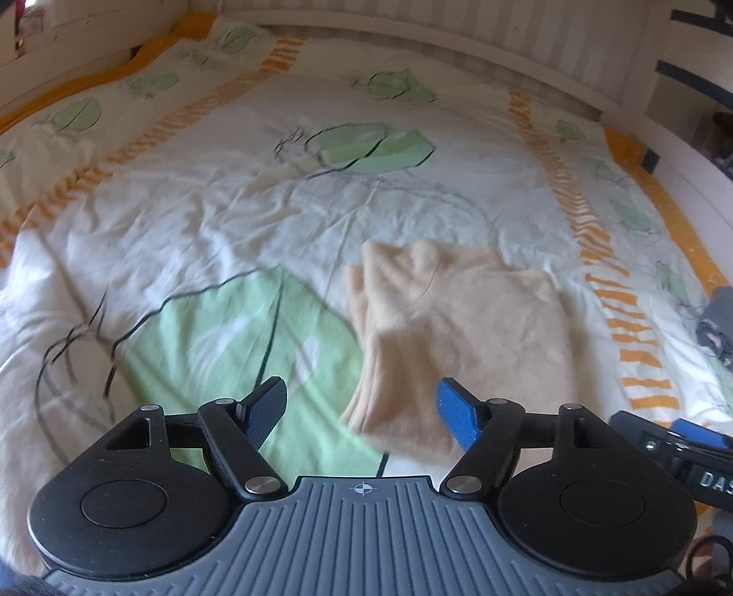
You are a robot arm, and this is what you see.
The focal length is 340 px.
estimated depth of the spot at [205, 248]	0.325 meters.
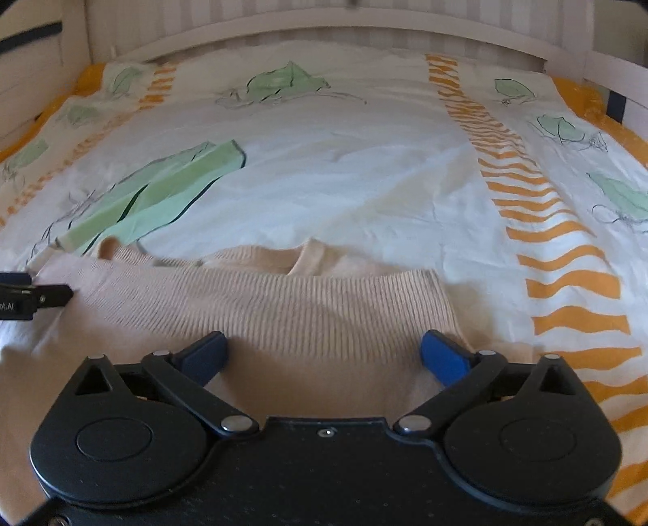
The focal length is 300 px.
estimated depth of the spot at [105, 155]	0.438 meters.
